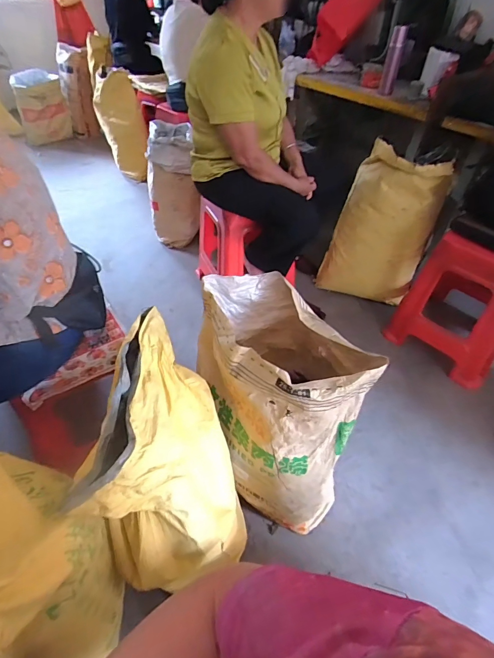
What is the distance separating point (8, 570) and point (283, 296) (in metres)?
0.724

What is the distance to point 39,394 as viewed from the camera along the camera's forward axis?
866 mm

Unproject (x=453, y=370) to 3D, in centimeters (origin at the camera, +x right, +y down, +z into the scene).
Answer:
(90.4, 18.3, 156.5)

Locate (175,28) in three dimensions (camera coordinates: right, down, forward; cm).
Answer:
(-40.6, -171.0, 203.4)

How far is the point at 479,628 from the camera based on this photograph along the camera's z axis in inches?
37.10

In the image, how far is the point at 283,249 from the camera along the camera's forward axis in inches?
61.62

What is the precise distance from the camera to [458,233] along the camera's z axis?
132.2 cm

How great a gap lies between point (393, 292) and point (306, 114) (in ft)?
4.431

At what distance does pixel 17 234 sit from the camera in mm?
626

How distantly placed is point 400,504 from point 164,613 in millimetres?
1062

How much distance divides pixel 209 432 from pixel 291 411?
238 millimetres

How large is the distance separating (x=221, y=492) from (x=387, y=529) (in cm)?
60.4

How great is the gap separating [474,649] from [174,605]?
0.224m

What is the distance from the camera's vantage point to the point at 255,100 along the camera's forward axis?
115.1 centimetres

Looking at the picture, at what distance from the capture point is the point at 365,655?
0.162 meters

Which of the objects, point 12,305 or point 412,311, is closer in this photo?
point 12,305

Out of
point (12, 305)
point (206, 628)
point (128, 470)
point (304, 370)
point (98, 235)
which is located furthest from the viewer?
point (98, 235)

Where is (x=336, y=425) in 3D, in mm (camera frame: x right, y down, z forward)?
(179, 193, 718)

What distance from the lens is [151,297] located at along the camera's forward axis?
2.048m

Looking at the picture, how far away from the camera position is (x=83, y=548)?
0.595 metres

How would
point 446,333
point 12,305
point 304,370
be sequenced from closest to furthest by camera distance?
point 12,305 → point 304,370 → point 446,333

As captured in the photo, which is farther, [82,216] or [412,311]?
[82,216]

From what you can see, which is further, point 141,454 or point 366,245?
point 366,245
